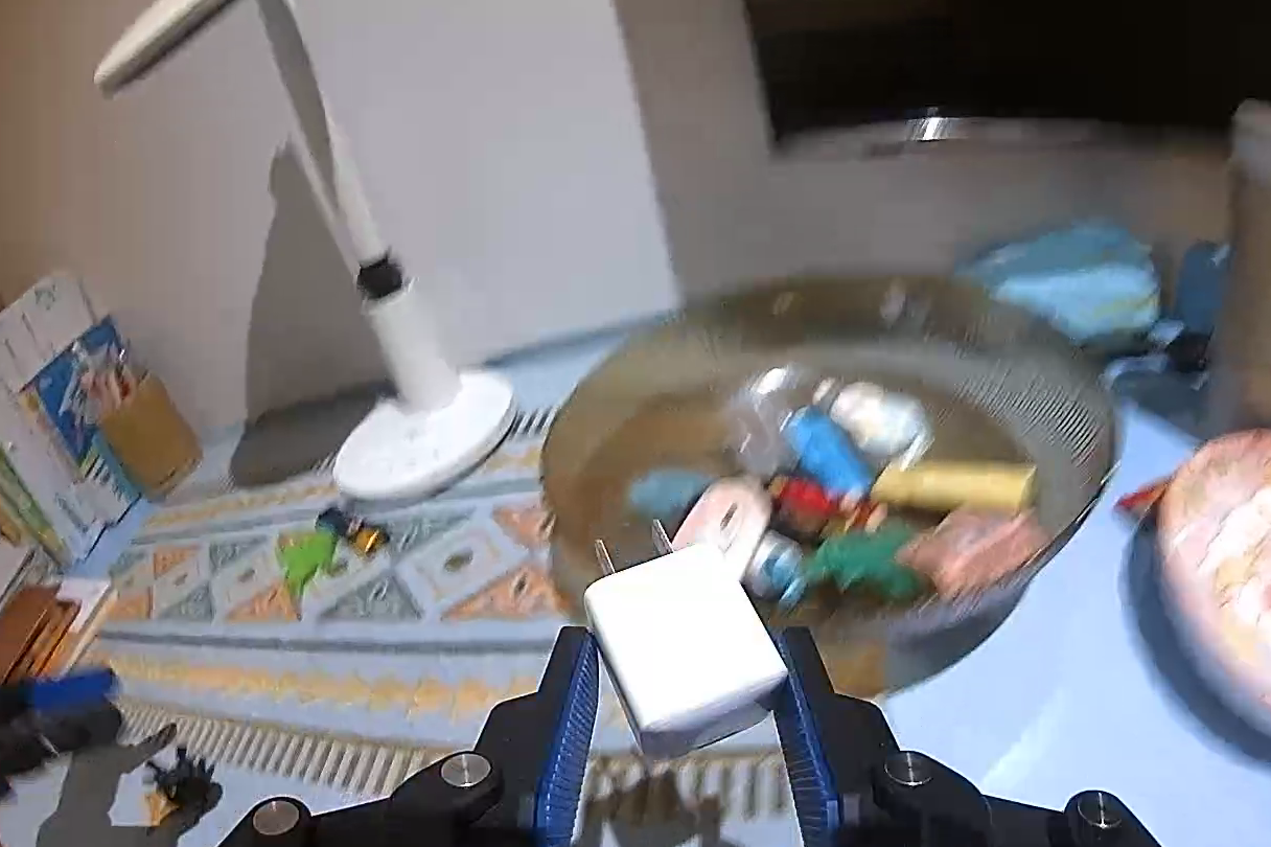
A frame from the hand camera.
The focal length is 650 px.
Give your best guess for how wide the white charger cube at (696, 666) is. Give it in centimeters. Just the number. 2.8
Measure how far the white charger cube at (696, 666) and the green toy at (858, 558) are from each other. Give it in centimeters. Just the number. 16.8
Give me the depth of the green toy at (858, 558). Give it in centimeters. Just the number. 25.9
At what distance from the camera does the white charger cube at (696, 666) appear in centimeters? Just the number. 10.7
